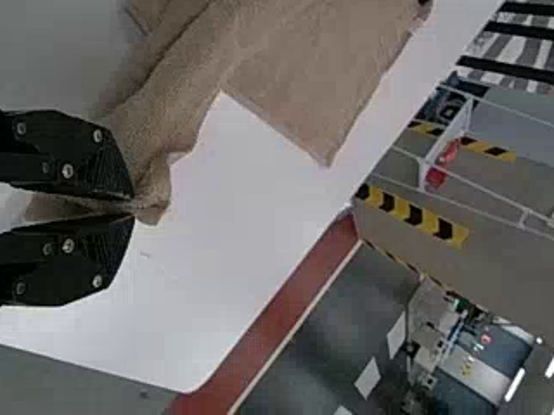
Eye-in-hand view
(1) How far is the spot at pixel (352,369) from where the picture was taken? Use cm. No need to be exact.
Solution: 538cm.
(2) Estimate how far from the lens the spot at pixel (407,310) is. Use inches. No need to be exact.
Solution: 259in.
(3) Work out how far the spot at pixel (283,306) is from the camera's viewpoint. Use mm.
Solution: 2724mm.
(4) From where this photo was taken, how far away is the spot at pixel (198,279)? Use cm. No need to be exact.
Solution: 50cm.
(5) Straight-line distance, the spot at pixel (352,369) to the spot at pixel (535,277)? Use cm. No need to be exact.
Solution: 389cm.
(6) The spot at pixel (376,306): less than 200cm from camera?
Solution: Nope.
